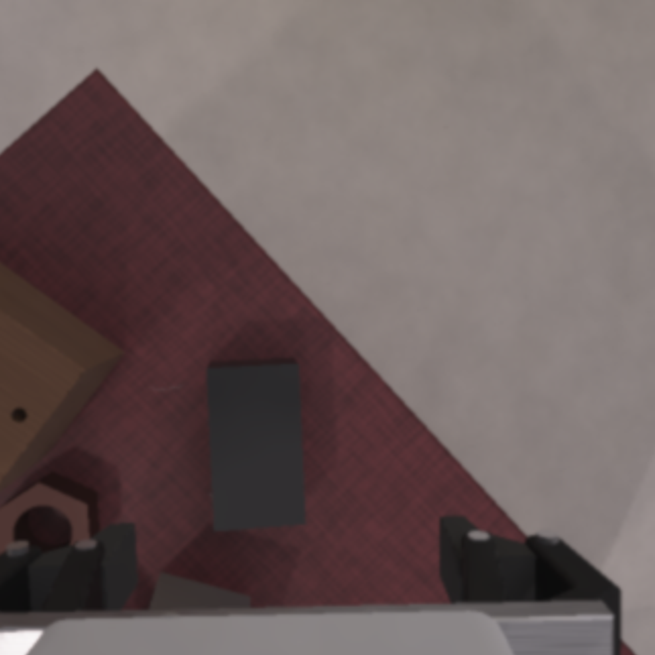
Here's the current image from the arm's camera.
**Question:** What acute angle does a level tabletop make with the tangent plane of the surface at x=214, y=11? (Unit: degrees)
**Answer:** 0 degrees

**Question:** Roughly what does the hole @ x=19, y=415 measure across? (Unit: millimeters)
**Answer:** 5 mm

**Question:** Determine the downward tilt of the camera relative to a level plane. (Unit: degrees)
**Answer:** 83 degrees

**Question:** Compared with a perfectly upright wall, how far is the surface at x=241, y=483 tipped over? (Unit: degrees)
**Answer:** 90 degrees

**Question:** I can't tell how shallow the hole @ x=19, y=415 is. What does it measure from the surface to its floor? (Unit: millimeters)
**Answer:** 8 mm

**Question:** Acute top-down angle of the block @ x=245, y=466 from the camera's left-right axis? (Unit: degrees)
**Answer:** 88 degrees

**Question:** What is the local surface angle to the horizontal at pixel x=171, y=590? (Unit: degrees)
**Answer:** 90 degrees

